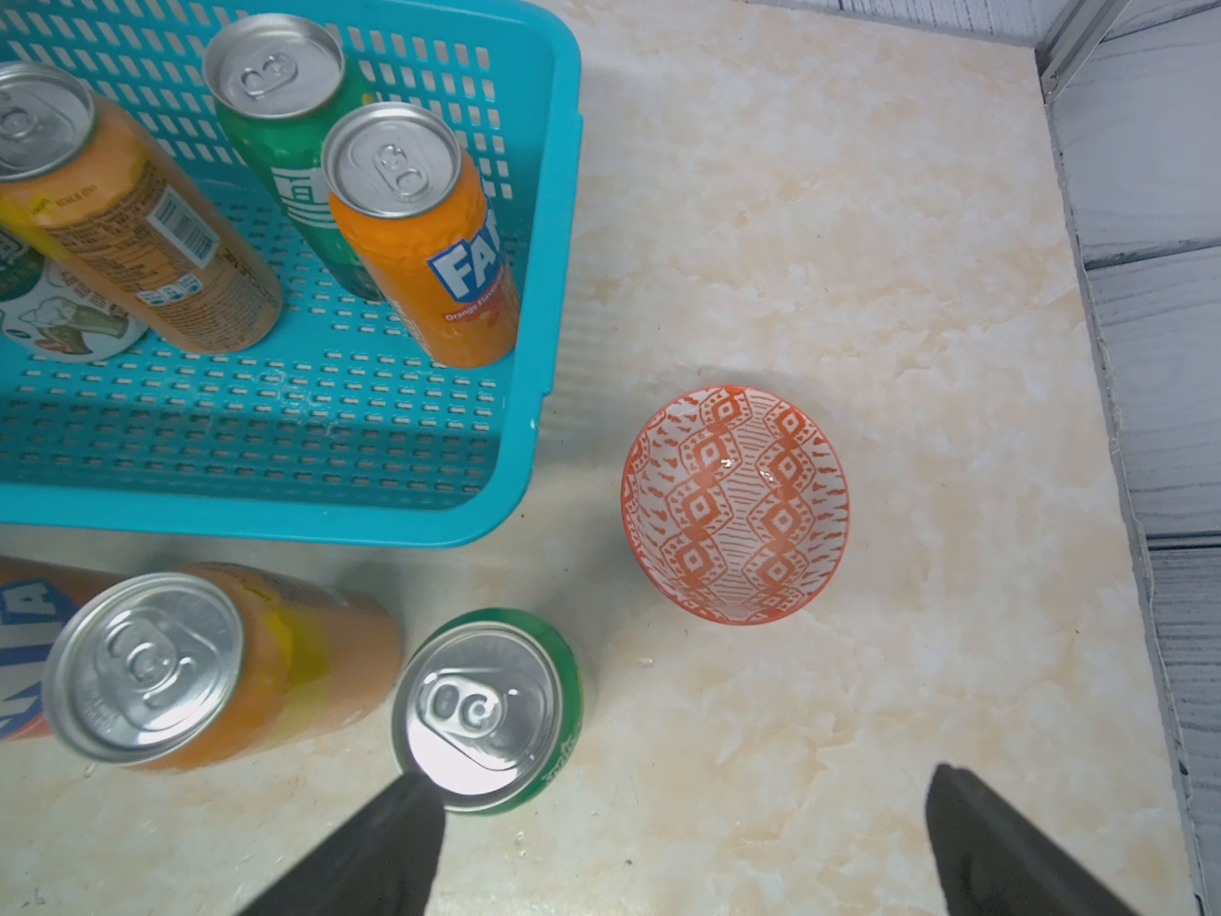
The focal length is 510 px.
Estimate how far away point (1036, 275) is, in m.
0.39
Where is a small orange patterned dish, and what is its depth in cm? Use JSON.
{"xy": [735, 494], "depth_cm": 30.0}
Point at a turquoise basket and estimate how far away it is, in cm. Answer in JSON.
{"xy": [313, 437], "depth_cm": 29.1}
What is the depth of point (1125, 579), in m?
0.33
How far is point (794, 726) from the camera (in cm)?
28.4
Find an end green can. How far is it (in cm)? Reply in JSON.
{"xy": [491, 698], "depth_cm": 16.9}
